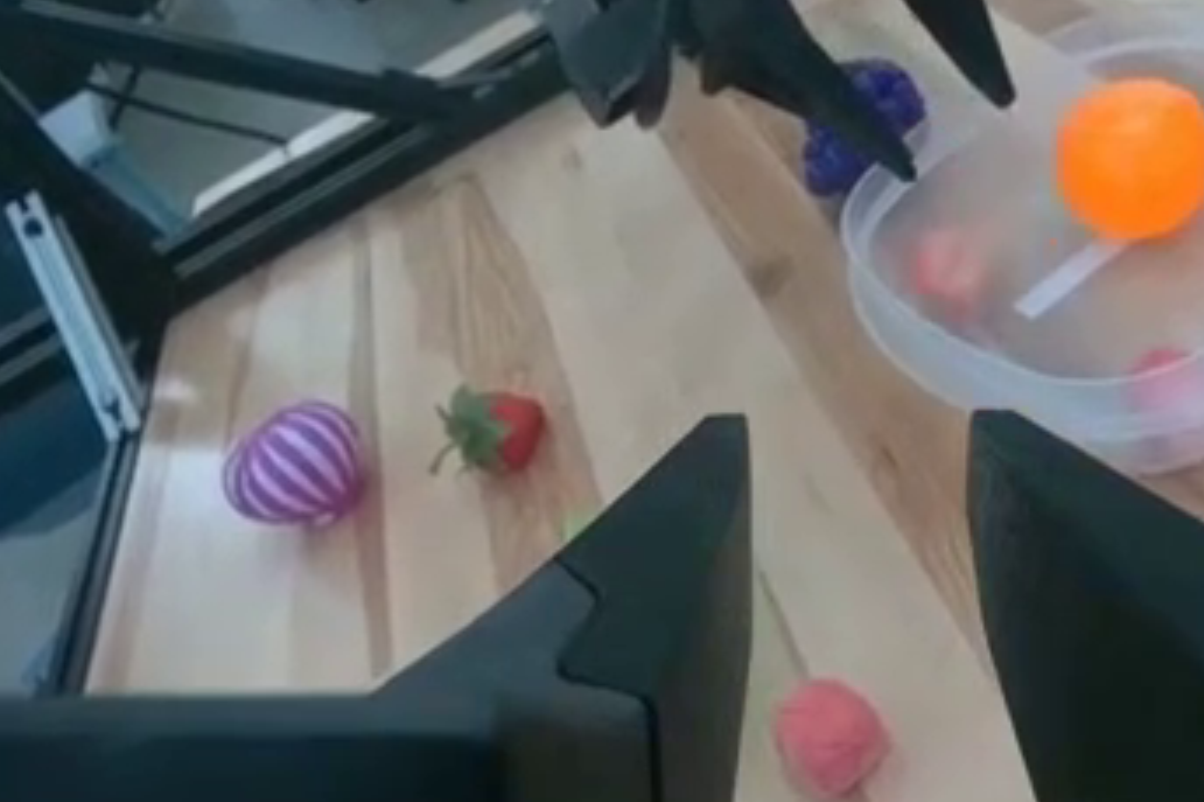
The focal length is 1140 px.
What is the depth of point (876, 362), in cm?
41.5
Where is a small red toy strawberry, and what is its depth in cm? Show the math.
Pixel: (495, 422)
Edge pixels: (447, 428), (541, 441)
Size in the image = √((541 − 447)² + (441 − 428)²) = 95 px
Physical size ≈ 3.7 cm
Depth = focal length × physical size / size in the image = 1140 × 3.7 / 95 = 44.4 cm
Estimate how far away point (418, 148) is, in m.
0.707
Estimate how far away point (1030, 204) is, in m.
0.444
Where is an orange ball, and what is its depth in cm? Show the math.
Pixel: (1135, 131)
Edge pixels: (1137, 82), (1137, 239)
Size in the image = 239 − 82 = 157 px
Physical size ≈ 5.3 cm
Depth = focal length × physical size / size in the image = 1140 × 5.3 / 157 = 38.5 cm
